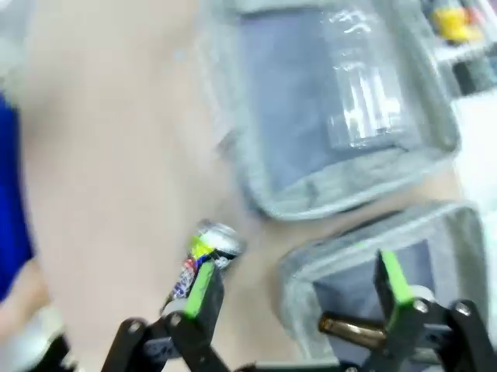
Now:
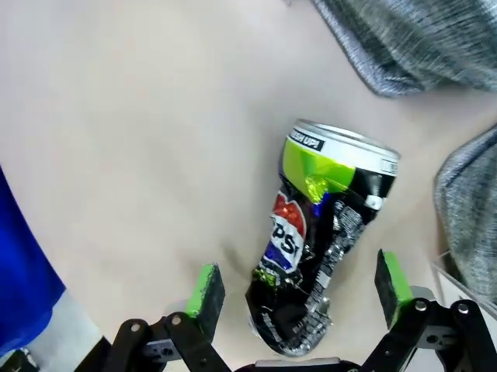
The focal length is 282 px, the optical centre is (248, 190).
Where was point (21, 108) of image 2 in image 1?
[53, 162]
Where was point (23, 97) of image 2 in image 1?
[56, 155]
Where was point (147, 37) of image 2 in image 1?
[141, 156]
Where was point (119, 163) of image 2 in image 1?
[109, 218]
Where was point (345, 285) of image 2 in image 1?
[219, 316]
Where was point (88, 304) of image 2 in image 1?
[57, 300]
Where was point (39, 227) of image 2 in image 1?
[40, 240]
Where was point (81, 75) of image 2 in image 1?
[99, 161]
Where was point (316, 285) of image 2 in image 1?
hidden
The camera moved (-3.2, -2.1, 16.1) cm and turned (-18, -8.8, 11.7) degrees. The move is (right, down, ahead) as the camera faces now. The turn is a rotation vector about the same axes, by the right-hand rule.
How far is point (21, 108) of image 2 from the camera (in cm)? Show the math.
Same point in image 1: (53, 162)
Lens distortion: too large to triangulate
Estimated depth: about 18.6 cm
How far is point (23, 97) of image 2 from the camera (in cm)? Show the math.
Same point in image 1: (56, 155)
Lens distortion: too large to triangulate
Estimated depth: about 18.3 cm
